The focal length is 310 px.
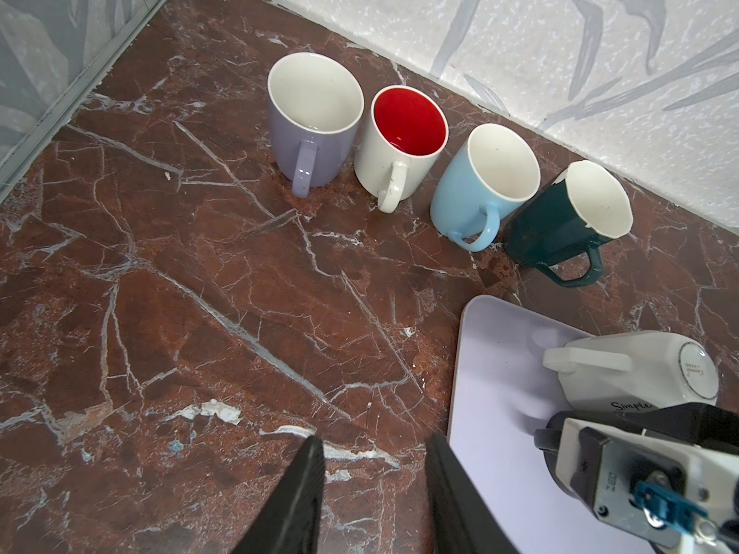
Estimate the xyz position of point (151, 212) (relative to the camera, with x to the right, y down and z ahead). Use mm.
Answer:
(-203, -57, 293)

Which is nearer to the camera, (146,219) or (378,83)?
(146,219)

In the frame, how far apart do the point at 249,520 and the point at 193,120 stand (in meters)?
0.36

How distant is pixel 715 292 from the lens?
19.68 inches

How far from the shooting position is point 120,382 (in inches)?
9.73

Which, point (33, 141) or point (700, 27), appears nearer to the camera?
point (33, 141)

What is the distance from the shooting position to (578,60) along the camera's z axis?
0.43m

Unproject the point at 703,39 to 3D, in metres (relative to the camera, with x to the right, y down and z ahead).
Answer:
(0.424, -0.282, 0.385)

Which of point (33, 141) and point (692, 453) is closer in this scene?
point (692, 453)

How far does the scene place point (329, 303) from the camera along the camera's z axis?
1.028 feet

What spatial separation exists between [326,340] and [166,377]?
0.13 metres

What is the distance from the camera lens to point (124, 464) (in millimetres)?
233

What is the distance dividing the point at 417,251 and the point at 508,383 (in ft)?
0.55

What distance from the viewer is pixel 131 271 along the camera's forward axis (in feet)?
0.90

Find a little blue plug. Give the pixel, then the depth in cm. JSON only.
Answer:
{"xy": [657, 497], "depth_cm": 12.9}

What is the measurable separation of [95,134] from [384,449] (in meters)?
0.39

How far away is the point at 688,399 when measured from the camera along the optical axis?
10.13 inches

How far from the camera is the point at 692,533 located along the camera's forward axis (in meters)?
0.13
